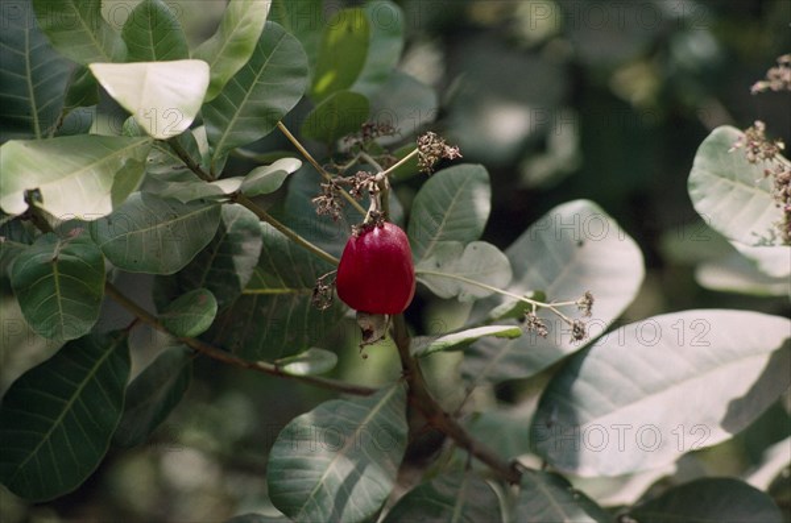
check: width of the green leaf at x=559, y=277 < 200 mm?

Yes.

Calculate the distance from the brown stem at x=228, y=356 to the red cashew apple at x=377, y=270. (Unit: mm)

About 187 mm apart.

Work out which of the red cashew apple and the green leaf at x=559, y=277 is closer to the camera.

Looks like the red cashew apple.

How broad is the dried flower bud at x=434, y=152, in mm?

The dried flower bud at x=434, y=152: about 24 mm.

gripper aperture needed for the red cashew apple, in mm?

The red cashew apple: about 57 mm.

Let's figure out how wide the brown stem at x=228, y=356 is. (Unit: mm)

About 7 mm.

